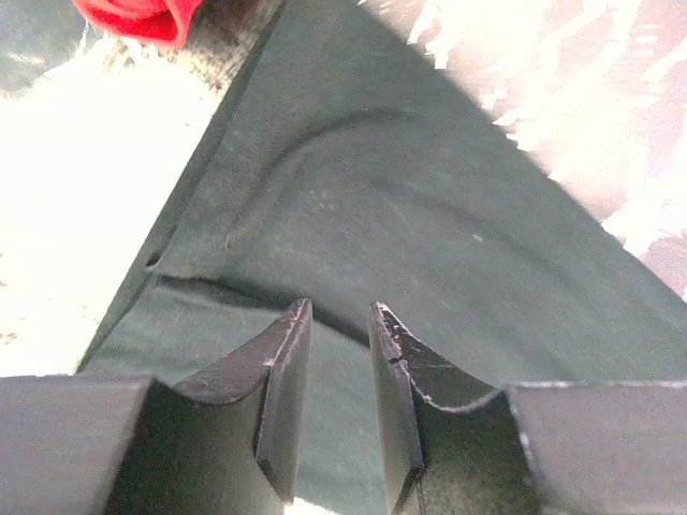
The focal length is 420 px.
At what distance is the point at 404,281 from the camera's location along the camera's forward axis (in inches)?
9.24

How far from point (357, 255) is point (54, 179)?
14.9cm

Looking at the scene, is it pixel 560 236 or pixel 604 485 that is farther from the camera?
pixel 560 236

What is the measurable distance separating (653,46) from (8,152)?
0.312m

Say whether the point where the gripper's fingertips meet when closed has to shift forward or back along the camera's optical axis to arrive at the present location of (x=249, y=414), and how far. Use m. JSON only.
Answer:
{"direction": "back", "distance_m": 0.088}

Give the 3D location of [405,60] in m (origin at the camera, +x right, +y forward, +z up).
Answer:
(0.028, 0.194, 0.094)

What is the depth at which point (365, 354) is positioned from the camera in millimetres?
248

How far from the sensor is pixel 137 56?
0.178 meters

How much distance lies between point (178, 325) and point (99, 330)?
0.041m

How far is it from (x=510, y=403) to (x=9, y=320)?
25.3cm

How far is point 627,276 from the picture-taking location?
257 millimetres

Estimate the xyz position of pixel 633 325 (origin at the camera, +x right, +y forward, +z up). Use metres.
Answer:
(0.189, 0.272, -0.042)

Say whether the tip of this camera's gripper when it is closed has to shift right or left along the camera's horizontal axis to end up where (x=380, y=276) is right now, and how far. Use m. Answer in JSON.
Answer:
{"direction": "right", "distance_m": 0.021}

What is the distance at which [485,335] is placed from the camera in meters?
0.256

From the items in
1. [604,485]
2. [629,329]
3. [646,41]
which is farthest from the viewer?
[629,329]

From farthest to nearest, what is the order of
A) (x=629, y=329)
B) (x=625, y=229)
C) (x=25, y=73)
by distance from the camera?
(x=629, y=329) > (x=625, y=229) > (x=25, y=73)

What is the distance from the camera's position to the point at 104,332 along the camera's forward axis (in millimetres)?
219

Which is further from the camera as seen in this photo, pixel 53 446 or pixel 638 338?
pixel 638 338

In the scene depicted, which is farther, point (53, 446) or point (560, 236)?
point (560, 236)

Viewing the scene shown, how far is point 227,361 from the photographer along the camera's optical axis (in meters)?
0.091

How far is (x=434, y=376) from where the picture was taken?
0.274ft

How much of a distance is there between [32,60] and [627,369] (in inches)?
14.86

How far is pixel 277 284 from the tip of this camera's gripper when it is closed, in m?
0.083

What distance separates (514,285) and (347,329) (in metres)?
0.102

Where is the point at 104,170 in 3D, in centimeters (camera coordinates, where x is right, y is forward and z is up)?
(-11.1, 19.2, 4.2)

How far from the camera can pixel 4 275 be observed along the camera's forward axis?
20.2 cm

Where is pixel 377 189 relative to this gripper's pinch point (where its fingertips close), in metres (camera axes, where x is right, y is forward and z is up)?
(0.018, 0.065, 0.056)
